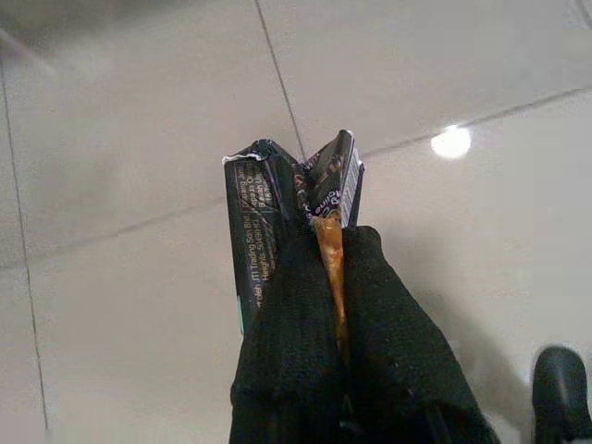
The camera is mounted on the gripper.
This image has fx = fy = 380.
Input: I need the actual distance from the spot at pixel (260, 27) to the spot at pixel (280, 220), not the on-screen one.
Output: approx. 29.4 in
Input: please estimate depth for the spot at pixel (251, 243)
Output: approx. 4.1 in
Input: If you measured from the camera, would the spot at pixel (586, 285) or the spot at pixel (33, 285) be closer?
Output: the spot at pixel (586, 285)
